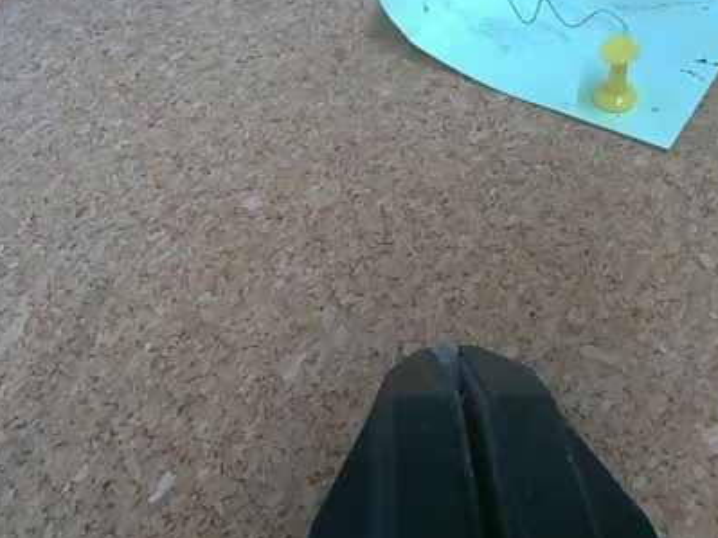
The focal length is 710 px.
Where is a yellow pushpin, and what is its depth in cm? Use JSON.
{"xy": [614, 96], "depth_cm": 13.3}
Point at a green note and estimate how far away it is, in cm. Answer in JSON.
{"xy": [510, 2], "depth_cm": 15.5}
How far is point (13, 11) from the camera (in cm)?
17.2
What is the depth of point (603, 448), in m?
0.098
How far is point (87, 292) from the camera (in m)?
0.121
